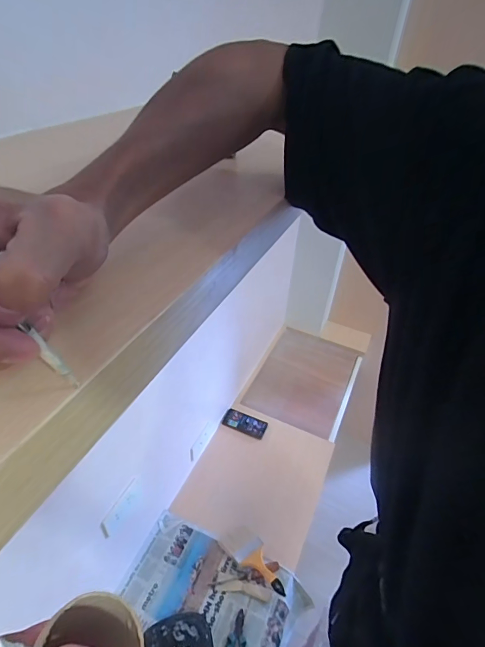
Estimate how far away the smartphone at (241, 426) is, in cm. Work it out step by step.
Opposite edges: (224, 415), (265, 432)
Actual span parallel to the image plane ≈ 16.9 cm
Apparent span = √((265 - 224)² + (432 - 415)²) = 44 px
Focal length ≈ 380 px
Depth = focal length × actual span / apparent span = 380 × 16.9 / 44 = 146.0 cm
